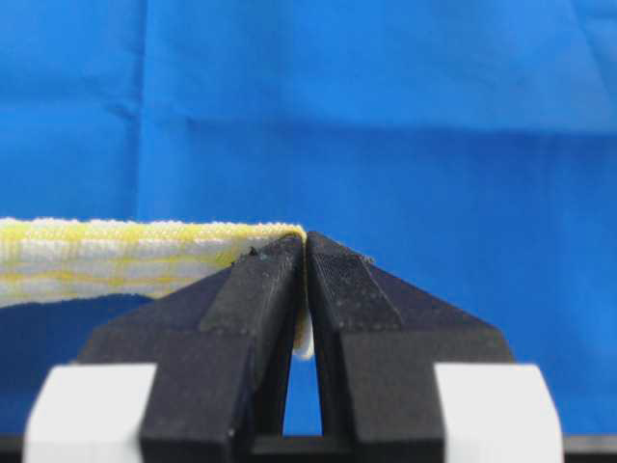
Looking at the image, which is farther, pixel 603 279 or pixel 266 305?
pixel 603 279

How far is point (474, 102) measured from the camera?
340 mm

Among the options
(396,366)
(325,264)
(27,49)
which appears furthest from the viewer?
(27,49)

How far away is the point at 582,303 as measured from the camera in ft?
0.983

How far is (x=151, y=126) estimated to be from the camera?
0.293 m

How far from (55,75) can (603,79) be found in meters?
0.308

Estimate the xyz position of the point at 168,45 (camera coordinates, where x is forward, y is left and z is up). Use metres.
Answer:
(0.316, 0.067, 0.094)

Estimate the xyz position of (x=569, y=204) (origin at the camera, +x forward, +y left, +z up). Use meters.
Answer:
(0.323, -0.143, 0.012)

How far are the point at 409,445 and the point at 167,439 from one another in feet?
0.095

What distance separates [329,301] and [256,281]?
1.6 centimetres

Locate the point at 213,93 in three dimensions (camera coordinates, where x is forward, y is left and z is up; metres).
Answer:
(0.309, 0.042, 0.068)

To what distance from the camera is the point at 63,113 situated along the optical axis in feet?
0.941

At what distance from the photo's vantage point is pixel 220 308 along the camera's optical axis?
4.01 inches

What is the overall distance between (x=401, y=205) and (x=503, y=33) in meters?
0.143

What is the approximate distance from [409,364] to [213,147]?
0.223 m

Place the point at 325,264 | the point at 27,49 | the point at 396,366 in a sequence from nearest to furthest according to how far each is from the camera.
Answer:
the point at 396,366 → the point at 325,264 → the point at 27,49

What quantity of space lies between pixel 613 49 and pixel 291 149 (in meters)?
0.224

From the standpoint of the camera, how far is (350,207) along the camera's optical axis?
29.7 cm

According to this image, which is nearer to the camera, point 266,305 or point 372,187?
point 266,305

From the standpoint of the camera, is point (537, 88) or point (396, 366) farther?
point (537, 88)

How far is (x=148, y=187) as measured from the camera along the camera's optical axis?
0.280 meters

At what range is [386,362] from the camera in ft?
0.290

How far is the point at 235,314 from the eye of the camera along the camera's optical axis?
0.326 feet
